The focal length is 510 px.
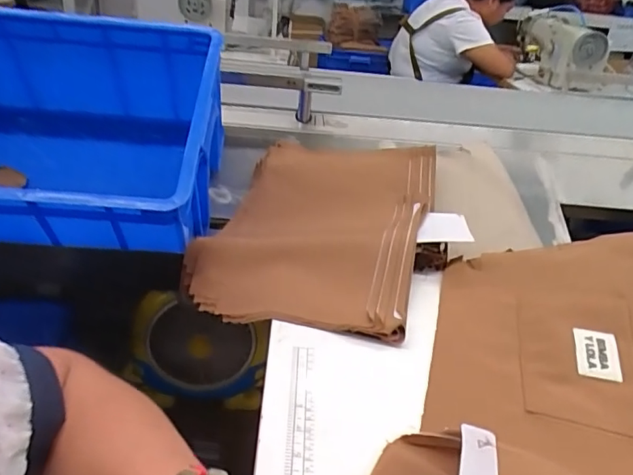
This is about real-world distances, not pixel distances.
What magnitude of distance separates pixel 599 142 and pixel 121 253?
0.898 metres

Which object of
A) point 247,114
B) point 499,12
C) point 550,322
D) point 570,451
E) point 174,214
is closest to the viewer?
point 570,451

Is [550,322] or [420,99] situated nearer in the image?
[550,322]

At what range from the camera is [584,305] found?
1.832 feet

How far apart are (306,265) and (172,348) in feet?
1.216

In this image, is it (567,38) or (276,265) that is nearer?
(276,265)

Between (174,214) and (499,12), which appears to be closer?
(174,214)

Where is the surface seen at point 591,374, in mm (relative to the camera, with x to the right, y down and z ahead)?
(271, 135, 504)

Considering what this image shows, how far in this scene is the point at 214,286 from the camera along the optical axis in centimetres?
60.1

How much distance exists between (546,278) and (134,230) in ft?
1.657

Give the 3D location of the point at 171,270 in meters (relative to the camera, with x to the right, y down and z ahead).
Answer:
(-0.194, 0.044, 0.686)

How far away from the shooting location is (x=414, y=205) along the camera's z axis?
2.569 ft

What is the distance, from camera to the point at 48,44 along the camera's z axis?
78.9cm

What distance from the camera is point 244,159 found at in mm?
919

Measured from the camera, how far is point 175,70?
2.751ft

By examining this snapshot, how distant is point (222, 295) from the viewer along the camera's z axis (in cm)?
59.2

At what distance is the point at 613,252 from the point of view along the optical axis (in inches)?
24.74

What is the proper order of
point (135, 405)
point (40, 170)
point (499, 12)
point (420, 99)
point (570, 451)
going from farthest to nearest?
1. point (499, 12)
2. point (420, 99)
3. point (40, 170)
4. point (570, 451)
5. point (135, 405)

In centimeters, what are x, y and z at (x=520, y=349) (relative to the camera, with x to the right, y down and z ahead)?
(21.3, 11.6, 53.2)

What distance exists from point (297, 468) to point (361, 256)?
0.944 ft

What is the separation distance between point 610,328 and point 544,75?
157.8cm

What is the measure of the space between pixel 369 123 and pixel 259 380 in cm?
51.2

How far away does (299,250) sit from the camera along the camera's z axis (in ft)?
2.136
